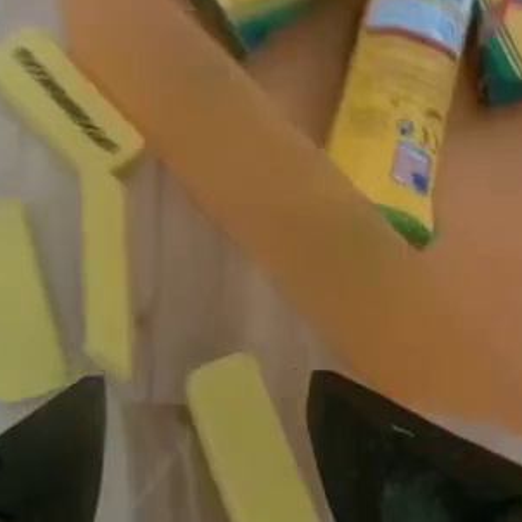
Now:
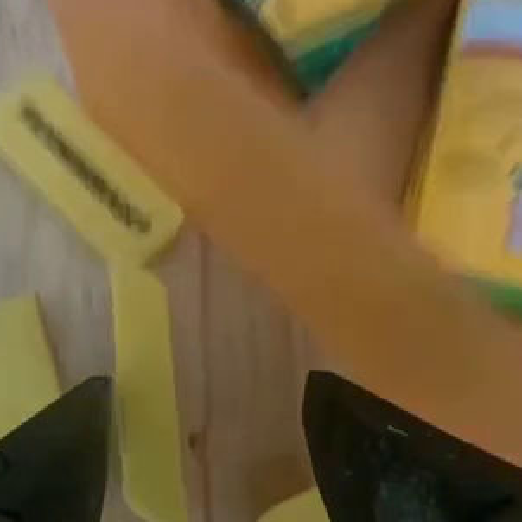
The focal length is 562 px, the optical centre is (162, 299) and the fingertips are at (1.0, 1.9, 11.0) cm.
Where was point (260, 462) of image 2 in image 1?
[195, 338]
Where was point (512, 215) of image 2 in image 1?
[396, 155]
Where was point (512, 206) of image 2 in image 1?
[397, 148]
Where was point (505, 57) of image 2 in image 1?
[402, 36]
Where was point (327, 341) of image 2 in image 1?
[255, 250]
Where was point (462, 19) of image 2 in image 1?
[371, 6]
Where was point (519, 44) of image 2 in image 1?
[413, 27]
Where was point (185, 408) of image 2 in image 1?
[135, 293]
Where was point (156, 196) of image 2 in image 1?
[121, 123]
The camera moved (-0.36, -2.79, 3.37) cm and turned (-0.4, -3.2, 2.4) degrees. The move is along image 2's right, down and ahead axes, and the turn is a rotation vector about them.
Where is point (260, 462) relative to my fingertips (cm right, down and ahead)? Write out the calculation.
Same point in image 1: (195, 338)
Lens distortion: small
With the camera's turn undone = (195, 338) rotated by (0.4, 3.2, -2.4) degrees = (228, 332)
Shift in y = 332 - 462 = -130 px
Pixels from centre = 332 - 299 = 33 px
Depth = (focal length × move down - pixels from centre × move ahead) / shift = (562 × (-2.79) - 33 × 3.37) / (-130) = (-1567.98 - 111.21) / (-130) = -1679.19 / (-130) = 12.9 cm
Right of the camera = (x - centre x) × depth / focal length = (260 - 162) × 12.9 / 562 = 2.2 cm
Down from the camera = (y - centre y) × depth / focal length = (462 - 299) × 12.9 / 562 = 3.7 cm
From the fingertips = (right, down, depth) - fingertips = (2.2, 3.7, 12.9) - (1.0, 1.9, 11.0) = (1.2, 1.8, 1.9) cm
Would the fingertips close on that exact spot? no
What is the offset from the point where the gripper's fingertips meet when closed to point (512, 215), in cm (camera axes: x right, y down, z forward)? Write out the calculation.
Same point in image 1: (396, 155)
Lens distortion: small
With the camera's turn undone = (396, 155) rotated by (0.4, 3.2, -2.4) degrees = (428, 137)
Shift in x = 428 - 512 = -84 px
Pixels from centre = 428 - 162 = 266 px
Depth = (focal length × move right - pixels from centre × move ahead) / shift = (562 × (-0.36) - 266 × 3.37) / (-84) = (-202.32 - 896.42) / (-84) = -1098.74 / (-84) = 13.1 cm
Right of the camera = (x - centre x) × depth / focal length = (512 - 162) × 13.1 / 562 = 8.2 cm
Down from the camera = (y - centre y) × depth / focal length = (215 - 299) × 13.1 / 562 = -2.0 cm
From the fingertips = (right, down, depth) - fingertips = (8.2, -2.0, 13.1) - (1.0, 1.9, 11.0) = (7.2, -3.9, 2.1) cm
Would the fingertips close on that exact spot? no
